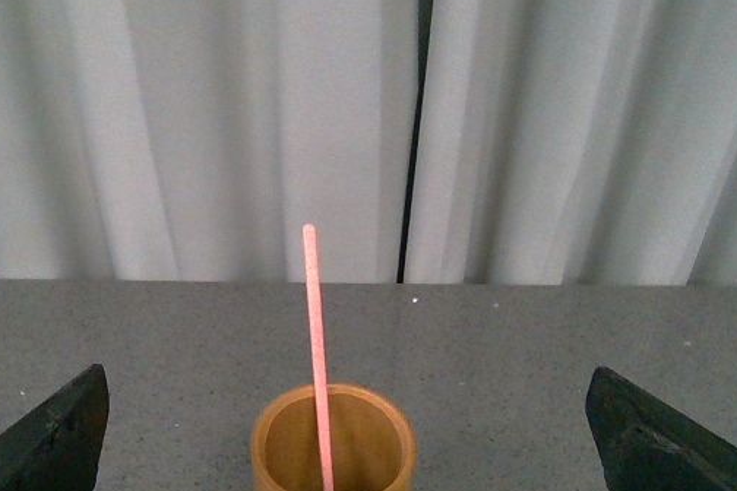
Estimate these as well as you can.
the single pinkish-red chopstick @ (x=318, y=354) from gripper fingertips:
0.21 m
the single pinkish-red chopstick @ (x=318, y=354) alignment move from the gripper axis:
0.01 m to the right and 0.13 m down
